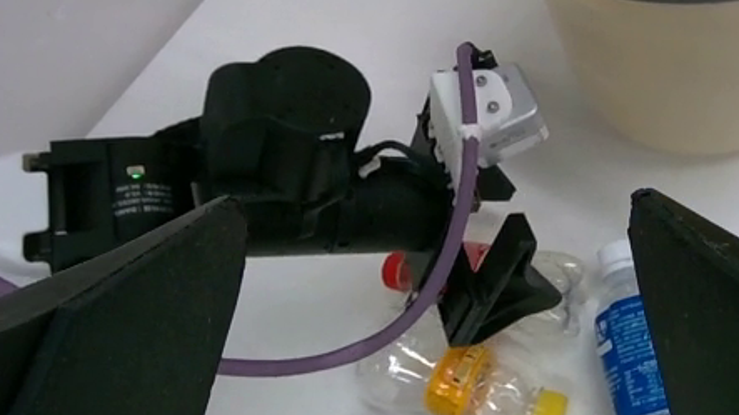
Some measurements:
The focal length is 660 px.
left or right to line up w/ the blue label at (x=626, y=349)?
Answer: Right
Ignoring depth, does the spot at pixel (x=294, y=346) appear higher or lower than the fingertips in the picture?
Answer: Lower
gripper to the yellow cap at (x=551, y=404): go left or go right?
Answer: Right
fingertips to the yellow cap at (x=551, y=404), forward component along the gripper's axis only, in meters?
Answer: Approx. 0.054 meters
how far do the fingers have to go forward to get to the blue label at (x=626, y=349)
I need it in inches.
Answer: Approx. 2.8 inches
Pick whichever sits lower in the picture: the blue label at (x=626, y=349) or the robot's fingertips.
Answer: The blue label at (x=626, y=349)
